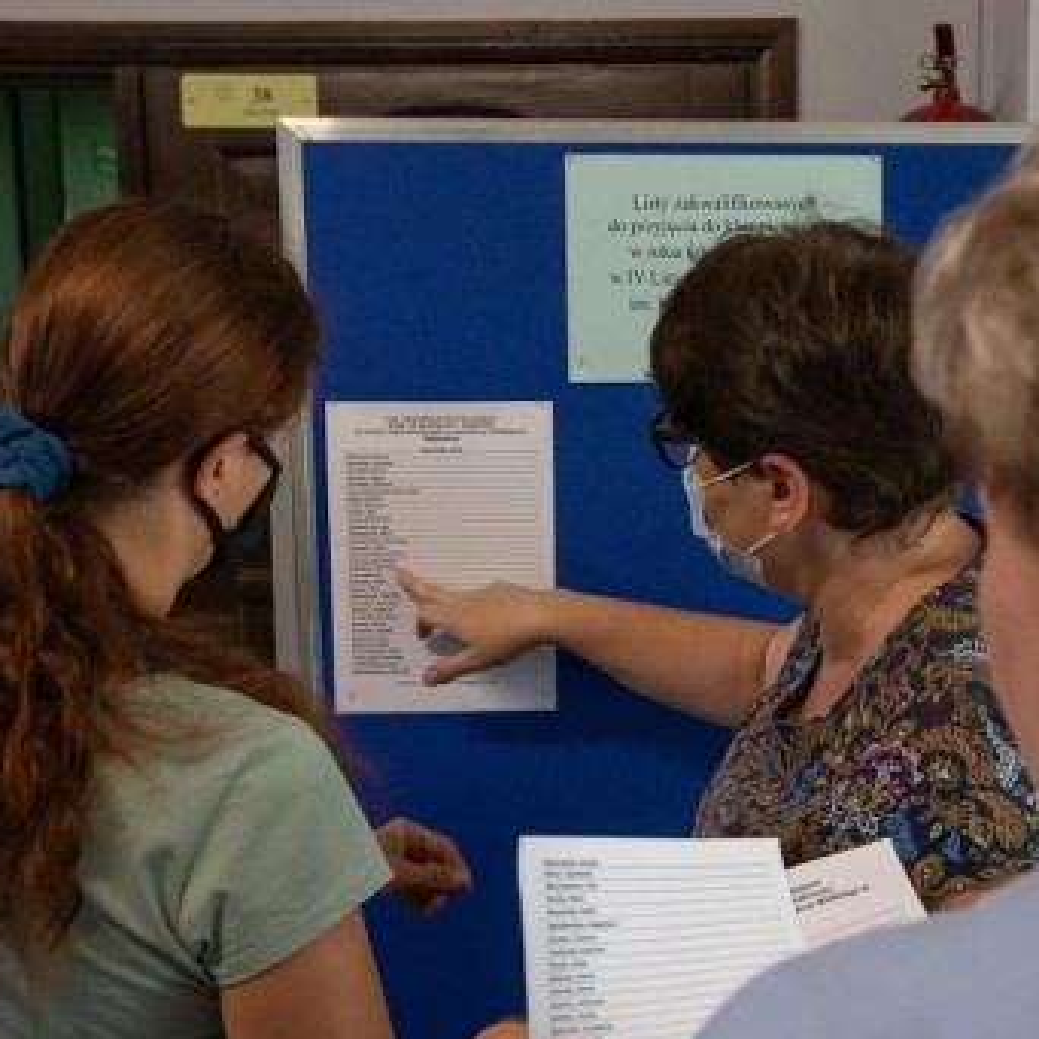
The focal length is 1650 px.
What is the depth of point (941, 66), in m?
2.721
